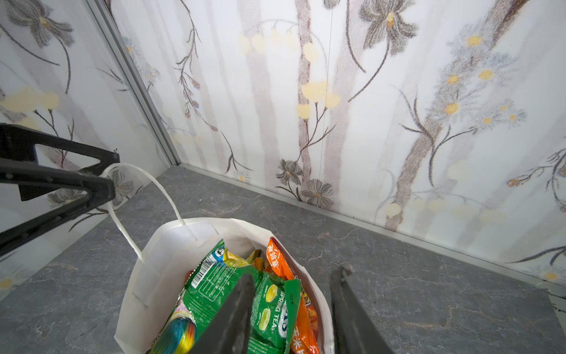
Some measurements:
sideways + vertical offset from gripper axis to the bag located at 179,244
14.9 cm to the left and 12.0 cm down
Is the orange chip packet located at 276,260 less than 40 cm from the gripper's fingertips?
yep
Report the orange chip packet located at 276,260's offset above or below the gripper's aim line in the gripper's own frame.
11.9 cm down
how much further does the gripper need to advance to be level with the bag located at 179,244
around 14.1 cm
